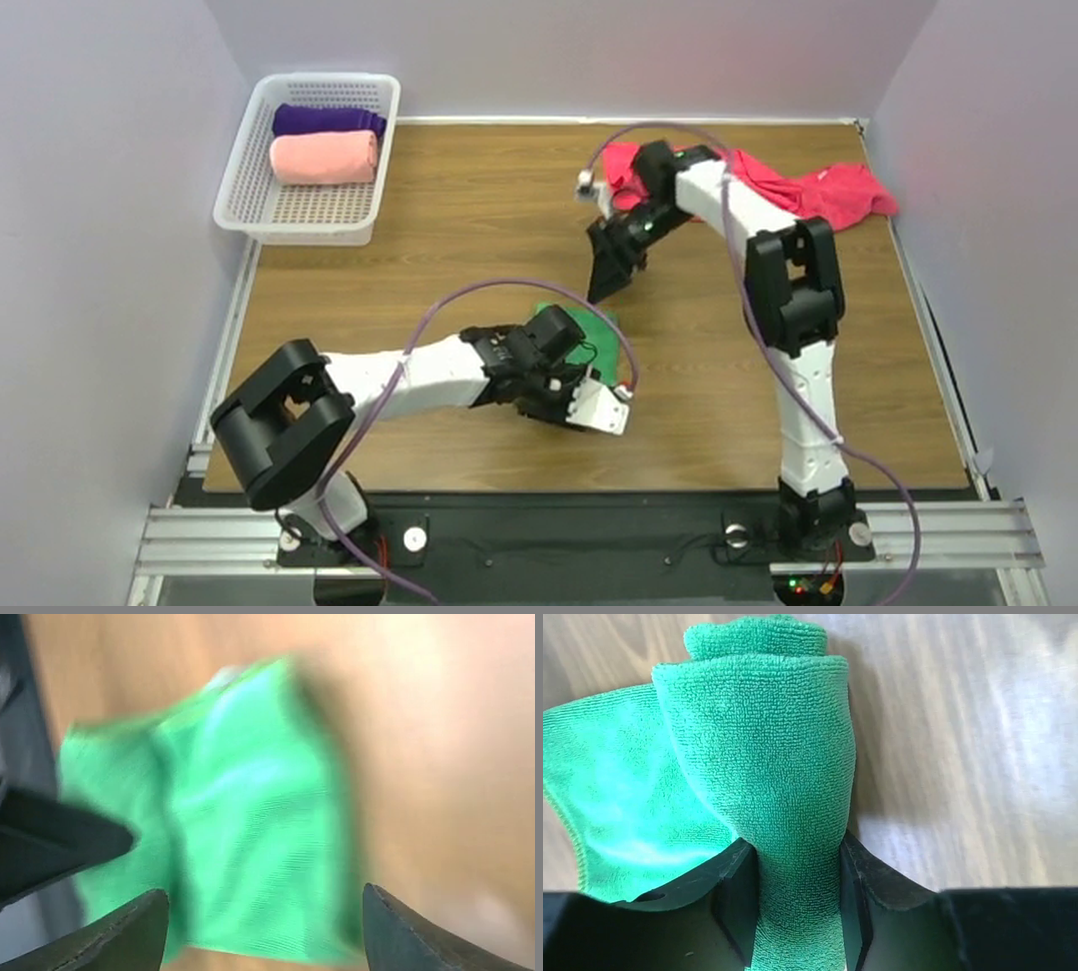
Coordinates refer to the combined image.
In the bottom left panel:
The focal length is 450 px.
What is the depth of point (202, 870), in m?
0.26
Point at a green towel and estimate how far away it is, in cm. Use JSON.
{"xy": [222, 815], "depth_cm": 23.8}
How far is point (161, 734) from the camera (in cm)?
26.0
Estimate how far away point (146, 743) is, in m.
0.26
